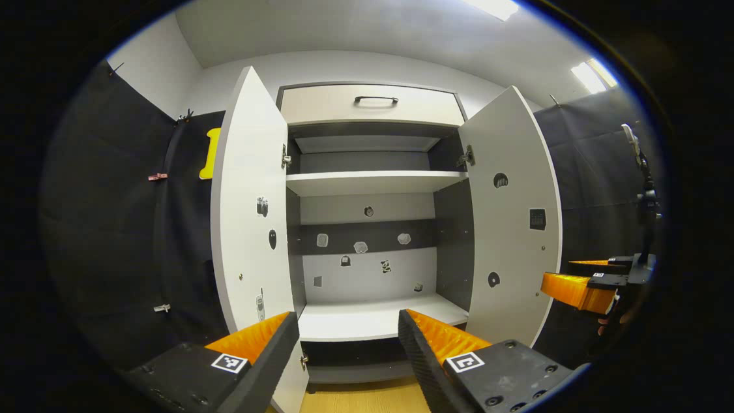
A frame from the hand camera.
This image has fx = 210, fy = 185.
Input: Along the viewing direction, how far away is the spot at (x=403, y=162)? Tell me briefly.
Output: The camera is 79.0 cm from the spot at (x=403, y=162).
Input: How far does the camera sit from the dark handle at (x=375, y=98)? Tell me briefly.
Output: Maybe 49.9 cm.
Input: Work out how far the spot at (x=319, y=350) is from the spot at (x=250, y=211). Tell me briefly.
Output: It's about 63.6 cm.
Input: Seen from the camera, which is farther off, the spot at (x=487, y=270) or the spot at (x=328, y=109)? Tell me briefly.
Output: I think the spot at (x=328, y=109).
Input: Please tell me the depth of the spot at (x=319, y=350) as seen from the camera. Tell me briefly.
Output: It's about 56.5 cm away.
